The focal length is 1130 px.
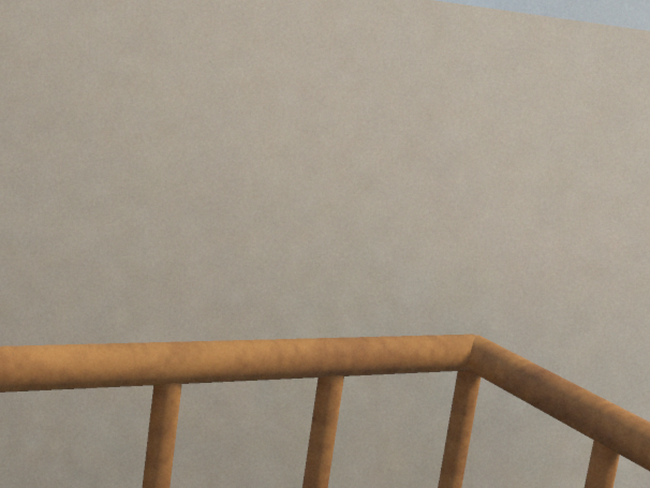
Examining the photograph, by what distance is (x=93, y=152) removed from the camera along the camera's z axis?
0.376m

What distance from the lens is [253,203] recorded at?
365 mm

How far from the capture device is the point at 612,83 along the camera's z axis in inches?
13.07

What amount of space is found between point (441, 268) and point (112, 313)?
0.114 m

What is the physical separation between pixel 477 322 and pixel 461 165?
49mm

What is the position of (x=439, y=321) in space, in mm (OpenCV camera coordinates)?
(36, 24, 356)

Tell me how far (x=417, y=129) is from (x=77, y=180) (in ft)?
0.380

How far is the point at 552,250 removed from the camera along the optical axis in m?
0.344

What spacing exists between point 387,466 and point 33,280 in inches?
5.34

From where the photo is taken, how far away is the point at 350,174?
1.167ft

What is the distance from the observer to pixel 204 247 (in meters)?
0.372

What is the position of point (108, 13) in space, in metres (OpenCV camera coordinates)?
(-0.069, -0.074, 0.367)

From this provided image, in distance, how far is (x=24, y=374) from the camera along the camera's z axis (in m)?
0.247

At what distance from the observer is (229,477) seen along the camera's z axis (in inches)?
15.06

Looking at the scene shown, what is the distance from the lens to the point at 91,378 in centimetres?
25.5

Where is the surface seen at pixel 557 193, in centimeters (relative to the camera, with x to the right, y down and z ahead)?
(7.0, -1.5, 34.1)

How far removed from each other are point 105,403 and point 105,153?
0.086 meters
